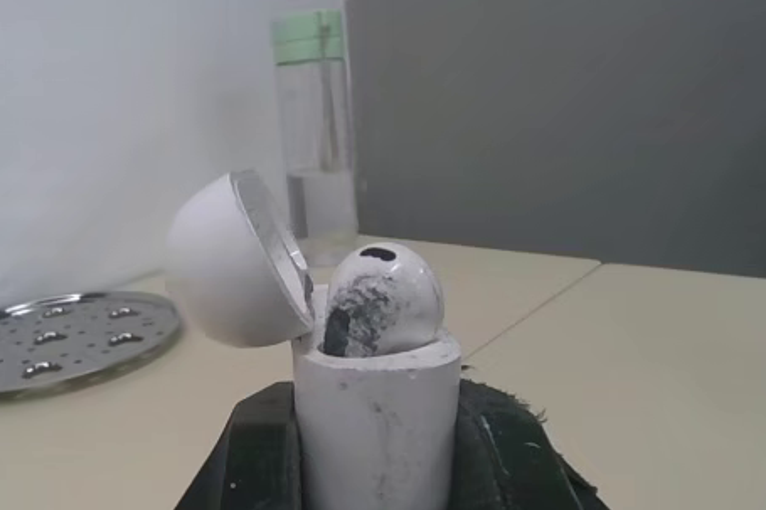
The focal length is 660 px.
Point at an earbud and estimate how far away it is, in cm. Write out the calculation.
Position in the image: (386, 298)
Edge pixels: (329, 296), (441, 307)
Span in the image = √((441 − 329)² + (307 − 296)²) = 113 px
Real span ≈ 1.3 cm
Depth = focal length × real span / span in the image = 660 × 1.3 / 113 = 7.6 cm
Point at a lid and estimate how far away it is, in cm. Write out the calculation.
Position in the image: (303, 37)
Edge pixels: (272, 41), (342, 32)
Span in the image = √((342 − 272)² + (41 − 32)²) = 71 px
Real span ≈ 7.1 cm
Depth = focal length × real span / span in the image = 660 × 7.1 / 71 = 66.0 cm
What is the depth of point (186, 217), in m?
0.080
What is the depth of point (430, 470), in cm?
7.8
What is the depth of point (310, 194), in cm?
68.7
